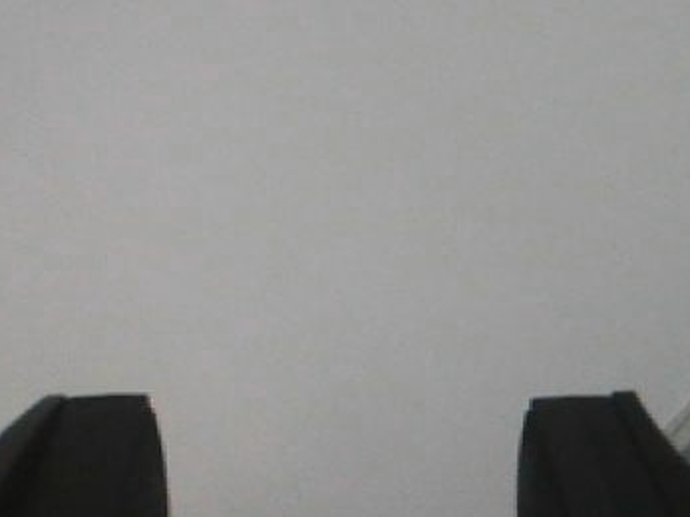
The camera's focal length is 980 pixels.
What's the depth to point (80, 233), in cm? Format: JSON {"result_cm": 55.6}
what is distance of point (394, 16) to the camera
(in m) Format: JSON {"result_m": 0.584}
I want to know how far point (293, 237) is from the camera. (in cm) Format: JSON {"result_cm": 61.3}
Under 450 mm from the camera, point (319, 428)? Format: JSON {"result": false}
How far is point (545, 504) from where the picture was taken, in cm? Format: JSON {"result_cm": 10.9}
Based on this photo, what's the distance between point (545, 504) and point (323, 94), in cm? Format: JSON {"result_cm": 49.3}
